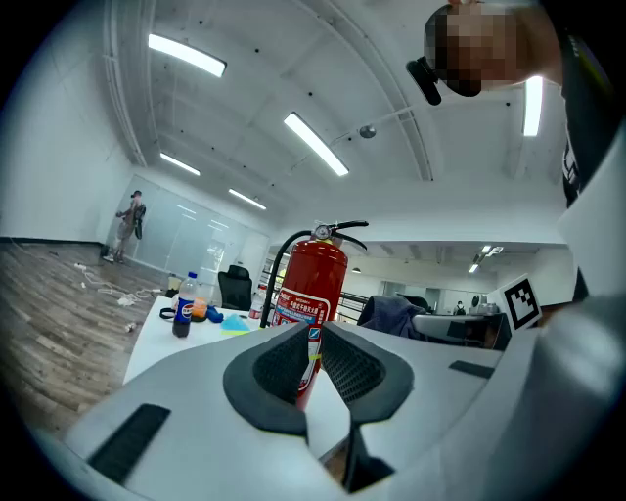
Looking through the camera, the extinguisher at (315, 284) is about 0.9ft away.
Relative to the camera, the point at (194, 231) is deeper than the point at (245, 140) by 3.1ft.
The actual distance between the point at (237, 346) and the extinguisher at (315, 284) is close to 0.7ft.
